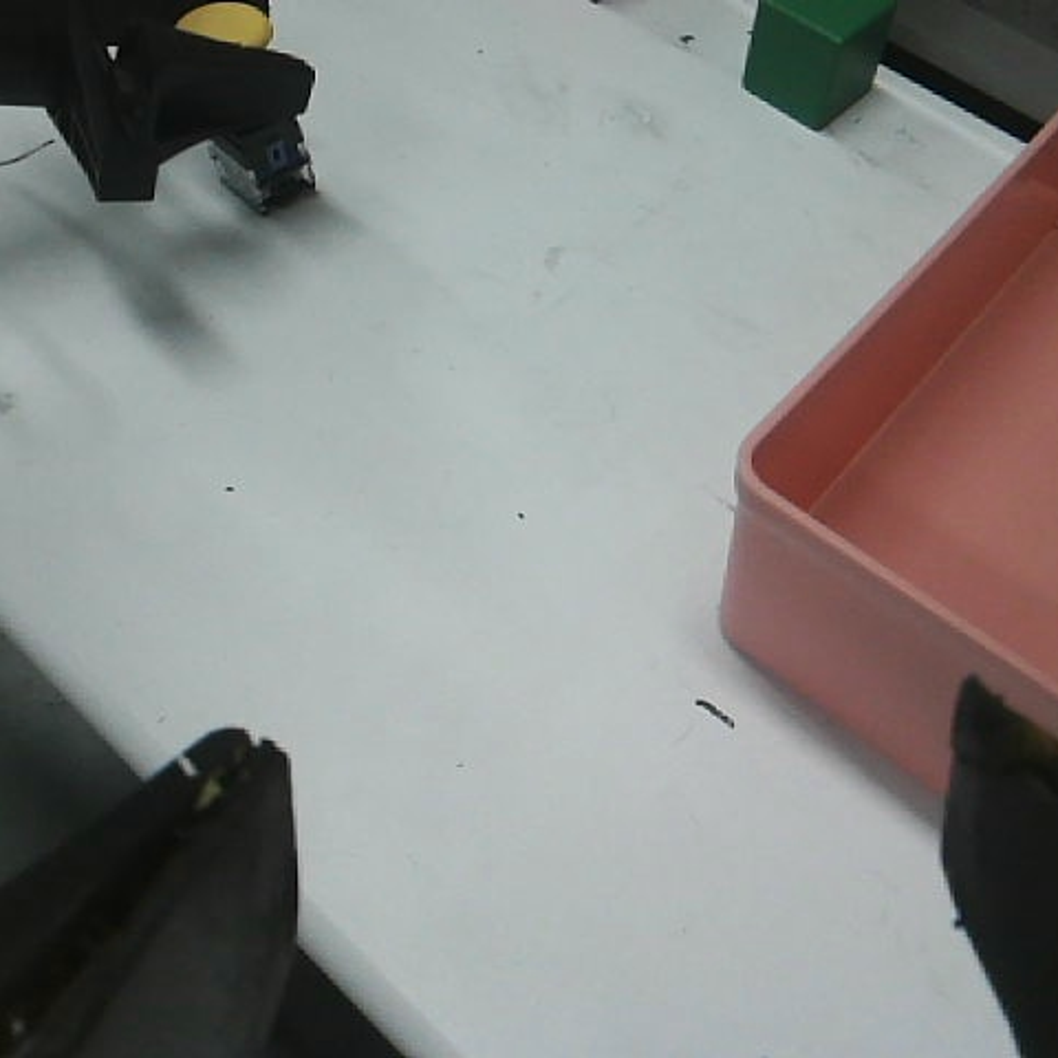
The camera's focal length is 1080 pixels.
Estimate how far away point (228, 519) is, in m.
0.394
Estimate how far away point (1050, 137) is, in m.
0.384
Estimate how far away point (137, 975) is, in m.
0.083
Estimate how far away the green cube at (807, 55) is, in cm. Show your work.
Physical size ≈ 6.0 cm
Edge pixels: (752, 44), (873, 68)
Size in the image = √((873 − 752)² + (68 − 44)²) = 123 px
Distance from the camera = focal length × physical size / size in the image = 1080 × 6.0 / 123 = 52.7 cm
